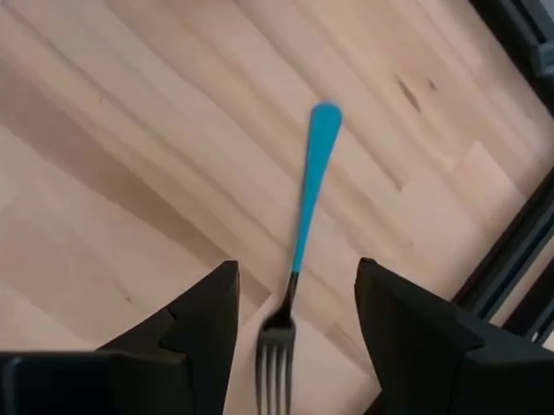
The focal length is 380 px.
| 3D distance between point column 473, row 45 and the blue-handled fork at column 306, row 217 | 18.2 cm |
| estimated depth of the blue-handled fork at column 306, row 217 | 24.8 cm |
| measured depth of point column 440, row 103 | 27.5 cm |
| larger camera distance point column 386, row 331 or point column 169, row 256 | Point column 169, row 256 |
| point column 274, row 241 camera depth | 24.5 cm |
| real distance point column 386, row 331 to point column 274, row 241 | 16.1 cm |
